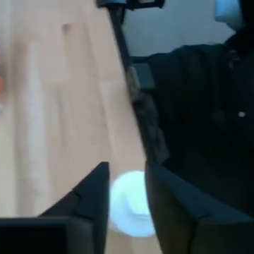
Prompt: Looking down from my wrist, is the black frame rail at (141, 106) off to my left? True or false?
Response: False.

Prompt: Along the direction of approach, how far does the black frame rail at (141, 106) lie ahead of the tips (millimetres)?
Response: 236

